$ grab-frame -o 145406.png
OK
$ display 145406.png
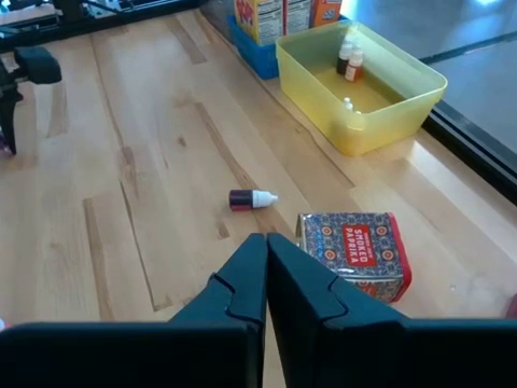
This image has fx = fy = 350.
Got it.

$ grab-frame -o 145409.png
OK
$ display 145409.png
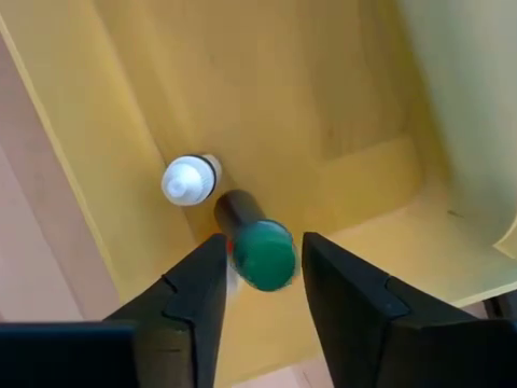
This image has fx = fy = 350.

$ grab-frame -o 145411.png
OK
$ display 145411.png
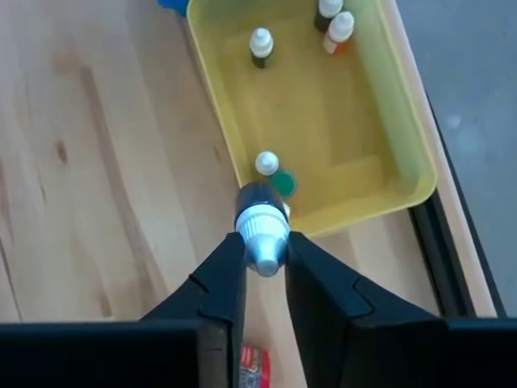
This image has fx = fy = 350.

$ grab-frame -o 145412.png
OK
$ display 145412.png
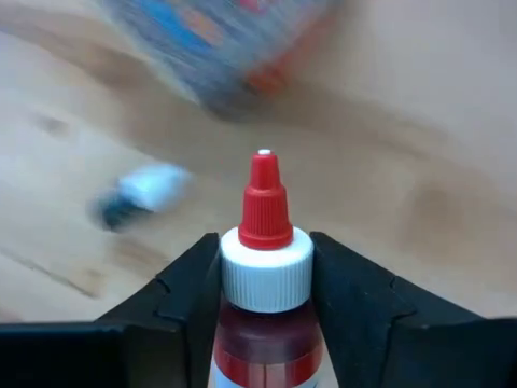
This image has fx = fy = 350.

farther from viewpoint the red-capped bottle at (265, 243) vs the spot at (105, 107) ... The spot at (105, 107)
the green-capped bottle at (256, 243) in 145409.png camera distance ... 0.102 m
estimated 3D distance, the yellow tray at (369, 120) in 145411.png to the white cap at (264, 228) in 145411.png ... 0.228 m
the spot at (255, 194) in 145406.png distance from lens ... 0.354 m
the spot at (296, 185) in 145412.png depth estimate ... 0.160 m
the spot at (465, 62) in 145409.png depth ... 0.117 m
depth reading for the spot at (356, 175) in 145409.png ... 0.159 m
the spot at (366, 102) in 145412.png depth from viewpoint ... 0.150 m
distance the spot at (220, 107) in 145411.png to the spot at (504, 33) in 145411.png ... 1.225 m
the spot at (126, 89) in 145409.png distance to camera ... 0.152 m
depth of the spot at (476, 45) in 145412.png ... 0.140 m
